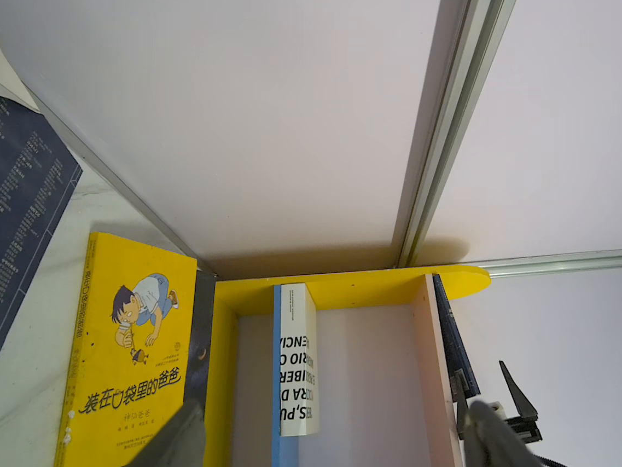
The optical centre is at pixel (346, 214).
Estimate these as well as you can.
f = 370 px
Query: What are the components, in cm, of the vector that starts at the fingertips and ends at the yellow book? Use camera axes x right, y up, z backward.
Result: (-21.9, -12.4, -28.6)
